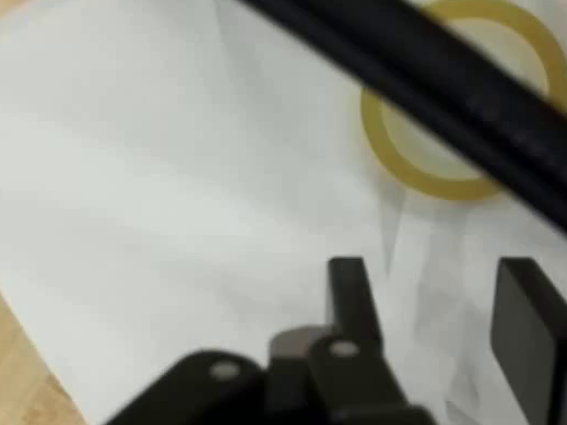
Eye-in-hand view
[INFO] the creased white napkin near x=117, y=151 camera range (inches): 8.2
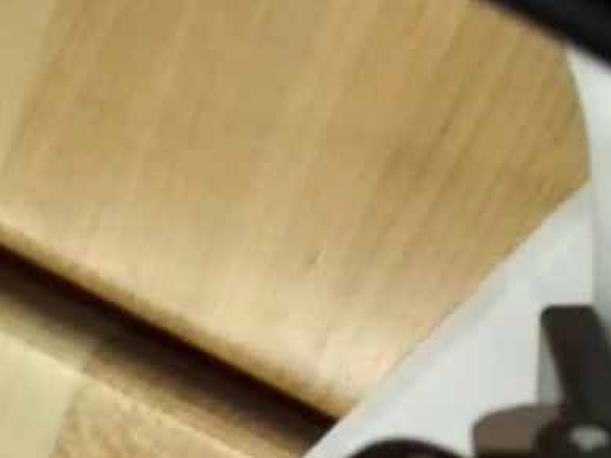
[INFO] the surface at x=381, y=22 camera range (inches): 9.3
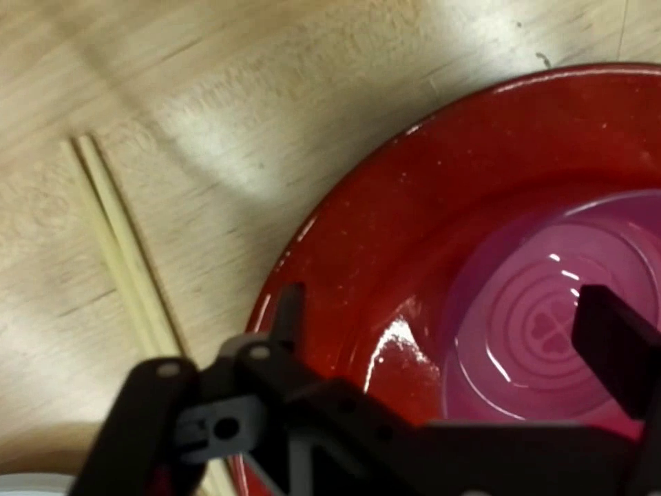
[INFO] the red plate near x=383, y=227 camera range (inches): 7.1
